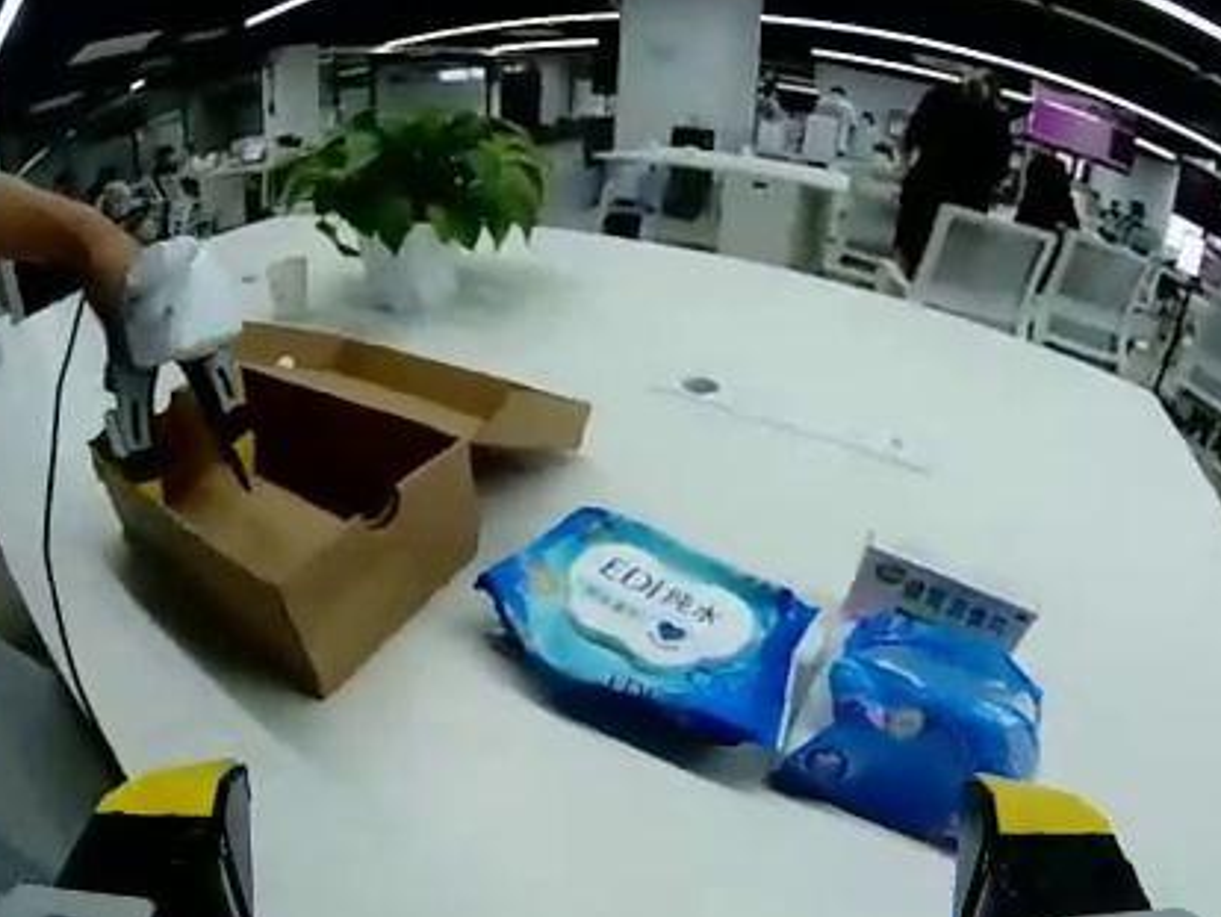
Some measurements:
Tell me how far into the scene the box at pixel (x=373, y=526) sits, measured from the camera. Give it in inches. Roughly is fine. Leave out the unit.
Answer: 12
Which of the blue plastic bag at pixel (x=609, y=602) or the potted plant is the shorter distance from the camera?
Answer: blue plastic bag
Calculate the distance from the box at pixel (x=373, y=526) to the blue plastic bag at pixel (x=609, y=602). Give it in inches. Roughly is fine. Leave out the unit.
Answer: 5
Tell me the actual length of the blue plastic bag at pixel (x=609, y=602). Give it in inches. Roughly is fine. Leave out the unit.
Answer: 7
